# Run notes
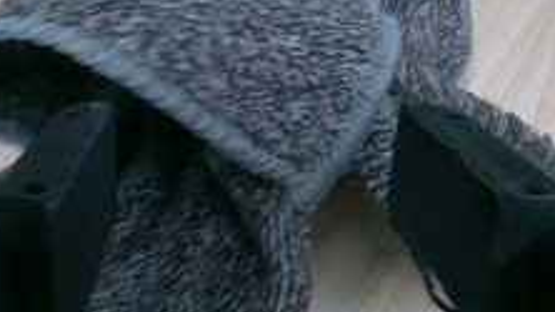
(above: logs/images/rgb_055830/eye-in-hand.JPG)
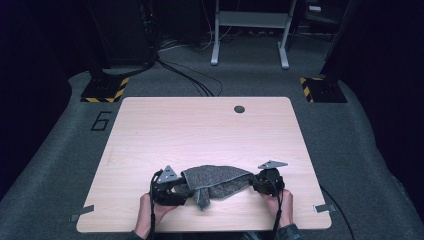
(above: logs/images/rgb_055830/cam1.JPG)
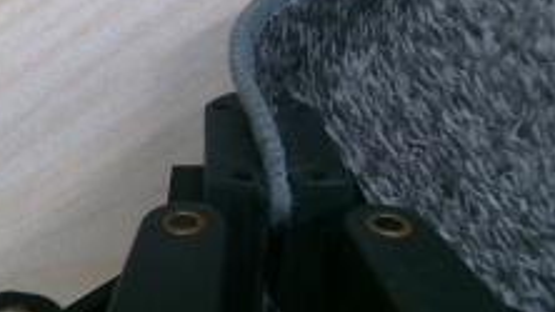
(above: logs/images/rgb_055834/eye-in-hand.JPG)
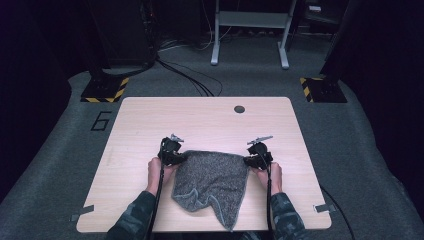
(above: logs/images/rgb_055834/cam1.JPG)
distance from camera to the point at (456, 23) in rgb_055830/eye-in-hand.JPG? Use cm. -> The point at (456, 23) in rgb_055830/eye-in-hand.JPG is at a depth of 21.0 cm.
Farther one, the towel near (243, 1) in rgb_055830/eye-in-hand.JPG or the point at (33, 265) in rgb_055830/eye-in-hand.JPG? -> In terms of distance to the camera, between the towel near (243, 1) in rgb_055830/eye-in-hand.JPG and the point at (33, 265) in rgb_055830/eye-in-hand.JPG the larger belongs to the towel near (243, 1) in rgb_055830/eye-in-hand.JPG.
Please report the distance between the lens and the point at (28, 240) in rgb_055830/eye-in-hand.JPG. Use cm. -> The camera is separated from the point at (28, 240) in rgb_055830/eye-in-hand.JPG by 6.7 cm.
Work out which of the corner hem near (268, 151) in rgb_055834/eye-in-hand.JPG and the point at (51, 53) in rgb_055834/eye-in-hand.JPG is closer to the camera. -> In the comparison between the corner hem near (268, 151) in rgb_055834/eye-in-hand.JPG and the point at (51, 53) in rgb_055834/eye-in-hand.JPG, the closer to the camera is the corner hem near (268, 151) in rgb_055834/eye-in-hand.JPG.
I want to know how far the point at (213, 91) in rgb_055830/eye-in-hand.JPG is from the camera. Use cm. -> The point at (213, 91) in rgb_055830/eye-in-hand.JPG sits 11.1 cm from the camera.
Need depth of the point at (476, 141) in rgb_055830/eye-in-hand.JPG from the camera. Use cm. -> The distance from the camera to the point at (476, 141) in rgb_055830/eye-in-hand.JPG is 8.8 cm.
